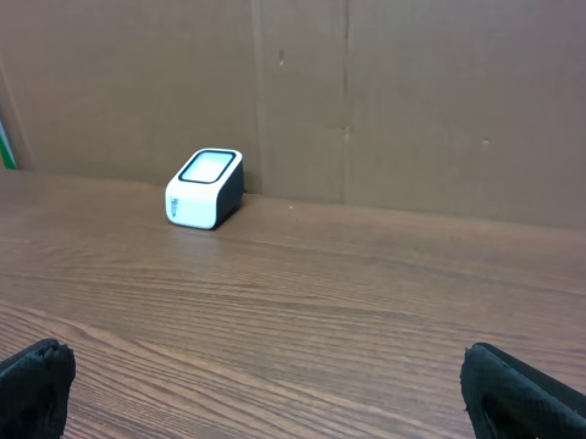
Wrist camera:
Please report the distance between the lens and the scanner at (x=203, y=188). It's roughly 569 millimeters from the lens.
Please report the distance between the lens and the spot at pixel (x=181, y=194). It's roughly 574 millimeters from the lens.
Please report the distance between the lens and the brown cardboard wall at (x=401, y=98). It's roughly 562 millimeters from the lens.
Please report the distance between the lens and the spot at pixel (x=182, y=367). It's roughly 339 millimeters from the lens.
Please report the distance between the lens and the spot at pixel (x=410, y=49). It's roughly 533 millimeters from the lens.
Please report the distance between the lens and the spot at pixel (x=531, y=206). It's roughly 560 millimeters from the lens.
